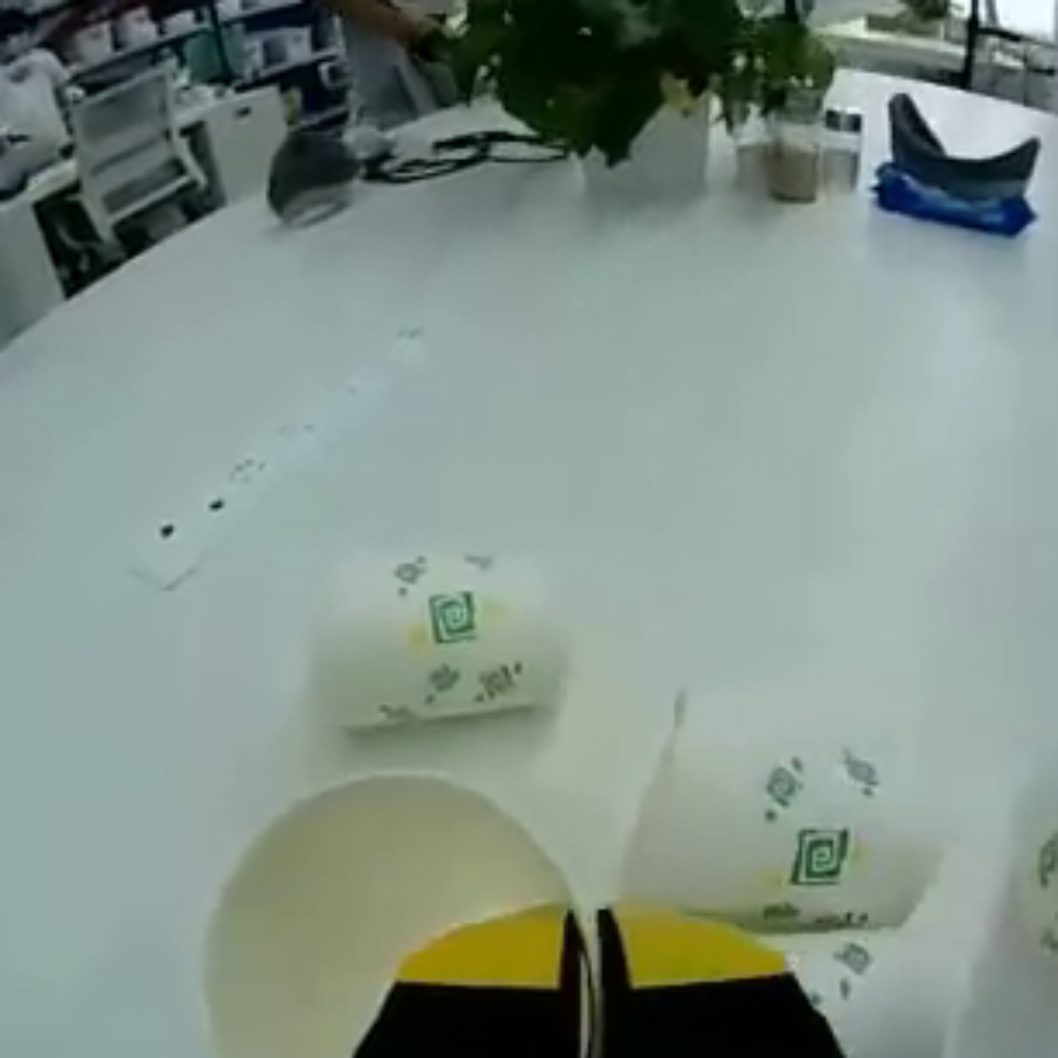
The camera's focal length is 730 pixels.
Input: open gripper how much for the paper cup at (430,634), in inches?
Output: 2.3 in
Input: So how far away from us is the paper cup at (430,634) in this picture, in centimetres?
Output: 23.8 cm
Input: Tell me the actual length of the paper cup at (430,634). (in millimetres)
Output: 82 mm
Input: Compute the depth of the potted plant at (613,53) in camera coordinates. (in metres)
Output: 0.539 m
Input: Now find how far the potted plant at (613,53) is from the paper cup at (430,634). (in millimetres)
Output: 568 mm
